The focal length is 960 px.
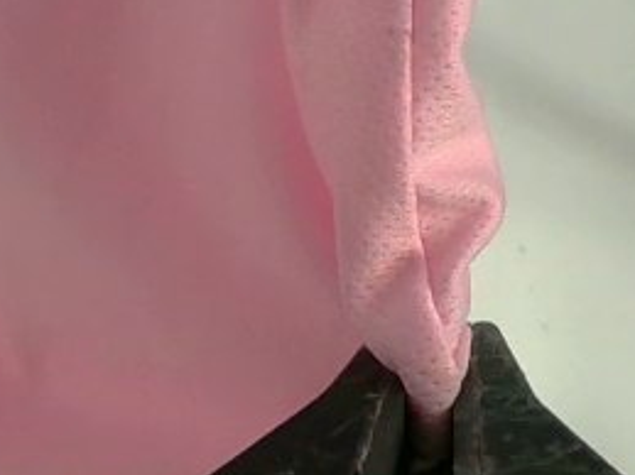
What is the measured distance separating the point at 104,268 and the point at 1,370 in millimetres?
44

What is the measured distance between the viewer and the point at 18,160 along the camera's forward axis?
0.688ft

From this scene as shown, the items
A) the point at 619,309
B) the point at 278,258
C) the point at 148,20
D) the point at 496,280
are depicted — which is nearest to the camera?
the point at 278,258

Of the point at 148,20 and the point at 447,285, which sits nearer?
the point at 447,285

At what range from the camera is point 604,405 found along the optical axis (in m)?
0.543

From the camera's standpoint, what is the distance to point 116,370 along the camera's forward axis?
8.00 inches

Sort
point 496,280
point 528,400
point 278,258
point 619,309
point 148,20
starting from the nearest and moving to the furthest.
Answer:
1. point 528,400
2. point 278,258
3. point 148,20
4. point 496,280
5. point 619,309

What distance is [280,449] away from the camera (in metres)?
0.094

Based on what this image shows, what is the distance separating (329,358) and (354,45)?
6.5 centimetres

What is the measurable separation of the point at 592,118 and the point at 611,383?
0.167 meters

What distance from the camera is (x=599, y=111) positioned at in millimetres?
599

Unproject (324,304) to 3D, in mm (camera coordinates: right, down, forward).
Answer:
(2, 11, 163)

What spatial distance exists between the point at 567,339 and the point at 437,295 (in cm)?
43.5

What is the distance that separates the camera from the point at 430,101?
113 millimetres

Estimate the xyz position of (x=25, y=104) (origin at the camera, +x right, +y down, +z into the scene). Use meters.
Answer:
(-0.058, -0.027, 0.207)

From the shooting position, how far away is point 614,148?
0.605m

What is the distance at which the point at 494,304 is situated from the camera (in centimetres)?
48.1

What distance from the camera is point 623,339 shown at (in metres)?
0.574

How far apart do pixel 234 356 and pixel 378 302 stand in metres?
0.074

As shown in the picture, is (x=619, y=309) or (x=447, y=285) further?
(x=619, y=309)

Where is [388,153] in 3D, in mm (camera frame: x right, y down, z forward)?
(8, -10, 110)

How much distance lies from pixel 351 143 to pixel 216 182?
73 millimetres

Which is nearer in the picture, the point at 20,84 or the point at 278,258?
the point at 278,258
